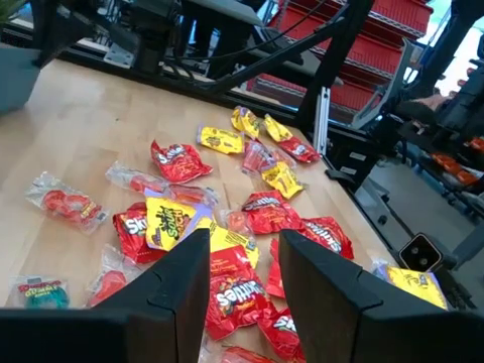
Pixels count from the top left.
gripper has to go right for the yellow packet seen at 279,175?
Yes
The red packet seen at 178,161 or the candy seen at 239,300: which one is nearer the fingertips?
candy
